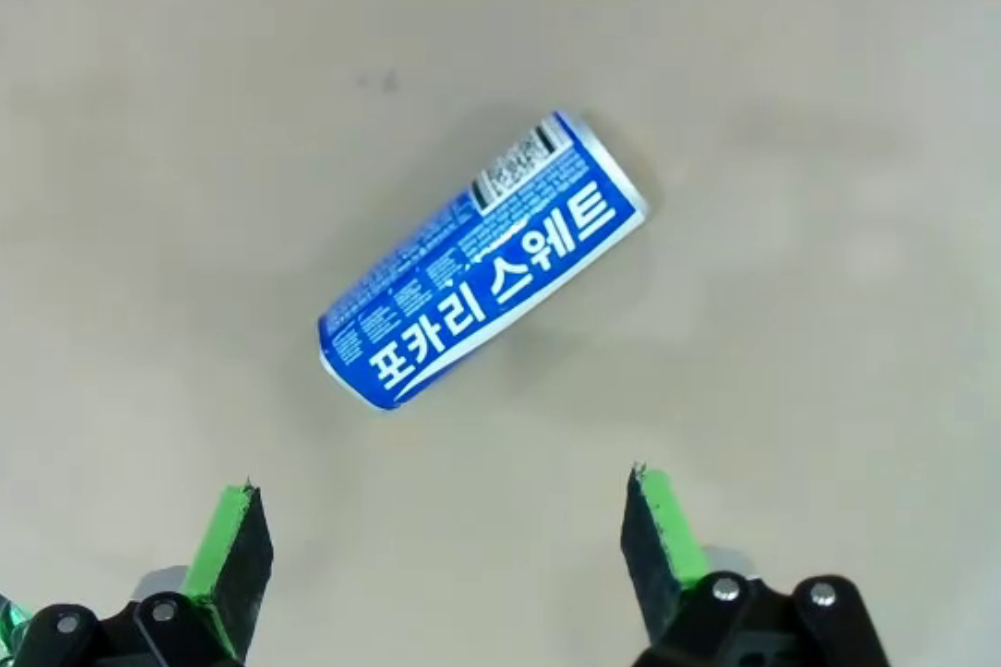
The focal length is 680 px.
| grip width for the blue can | 4.8 cm |
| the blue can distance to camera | 23.0 cm |
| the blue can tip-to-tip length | 13.2 cm |
